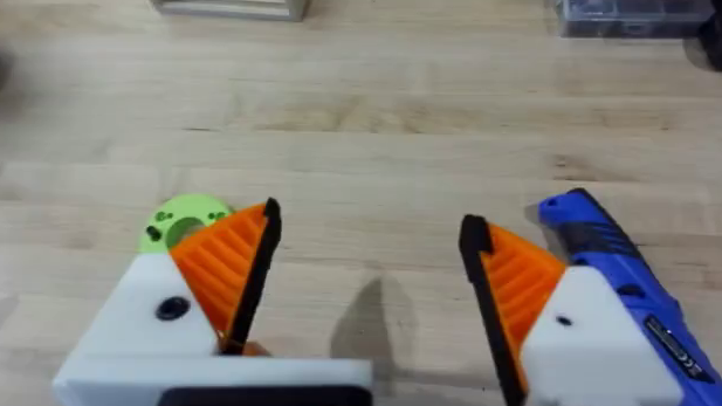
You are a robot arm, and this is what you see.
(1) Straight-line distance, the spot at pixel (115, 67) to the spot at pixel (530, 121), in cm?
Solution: 46.2 cm
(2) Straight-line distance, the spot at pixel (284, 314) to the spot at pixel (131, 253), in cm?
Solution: 16.2 cm
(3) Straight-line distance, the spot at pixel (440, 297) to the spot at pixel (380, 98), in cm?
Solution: 20.8 cm
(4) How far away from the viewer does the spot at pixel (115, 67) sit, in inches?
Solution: 19.5 in
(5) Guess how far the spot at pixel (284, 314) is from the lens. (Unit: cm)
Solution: 36.7 cm
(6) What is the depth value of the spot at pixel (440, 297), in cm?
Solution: 35.7 cm
